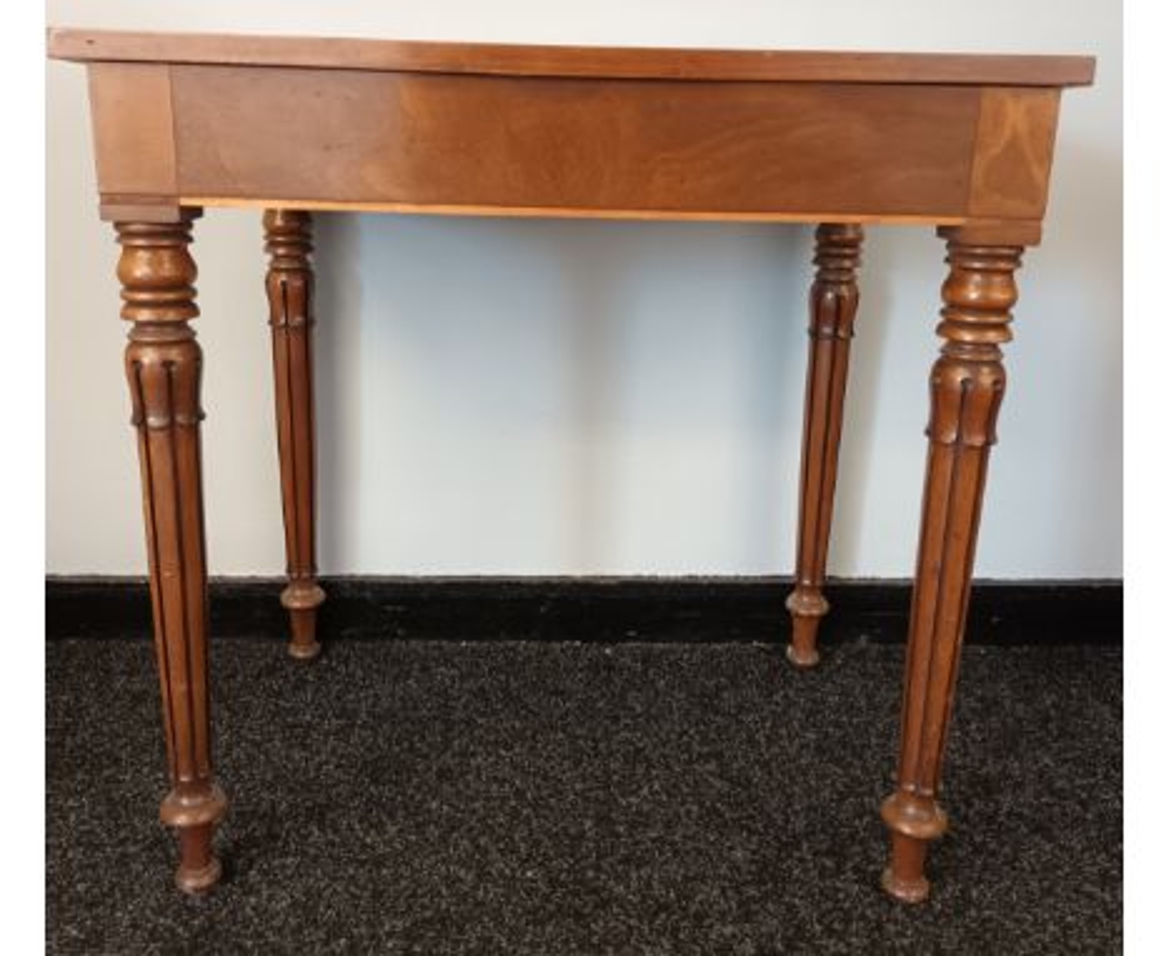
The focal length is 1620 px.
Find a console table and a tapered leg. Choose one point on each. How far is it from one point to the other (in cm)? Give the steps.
Console table: at (569, 166), depth ≈ 133.0 cm
Tapered leg: at (949, 534), depth ≈ 141.9 cm
Offset in the image plane ≈ 45.0 cm
Depth offset = 141.9 - 133.0 = 8.9 cm
Total distance = sqrt(offset in the image plane^2 + depth offset^2) = sqrt(45.0^2 + 8.9^2) = 45.9 cm
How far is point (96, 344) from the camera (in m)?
1.899
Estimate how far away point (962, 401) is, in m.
1.382
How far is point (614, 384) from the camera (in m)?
1.940
